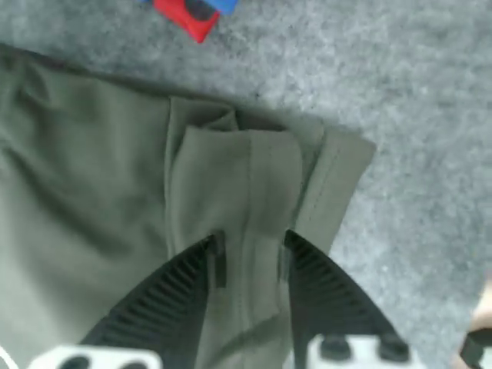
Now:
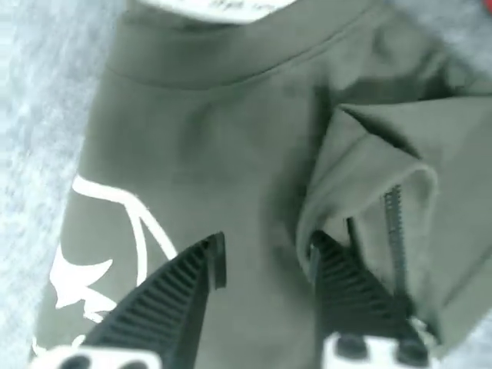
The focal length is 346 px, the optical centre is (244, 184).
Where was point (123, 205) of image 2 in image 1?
out of view
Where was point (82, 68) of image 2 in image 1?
out of view
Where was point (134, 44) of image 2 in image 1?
out of view
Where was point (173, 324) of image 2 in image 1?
on the gripper
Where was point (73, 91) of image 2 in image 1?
out of view
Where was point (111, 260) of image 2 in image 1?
out of view
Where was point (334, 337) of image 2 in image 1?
on the gripper
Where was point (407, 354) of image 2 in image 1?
on the gripper
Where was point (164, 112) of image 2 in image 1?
out of view
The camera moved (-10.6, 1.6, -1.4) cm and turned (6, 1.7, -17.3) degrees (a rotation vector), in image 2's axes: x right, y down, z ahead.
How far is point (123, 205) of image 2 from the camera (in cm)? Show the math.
In image 1: out of view, so can't triangulate
Estimated depth ≈ 16.4 cm
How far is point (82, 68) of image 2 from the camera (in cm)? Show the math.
In image 1: out of view, so can't triangulate
Estimated depth ≈ 15.3 cm
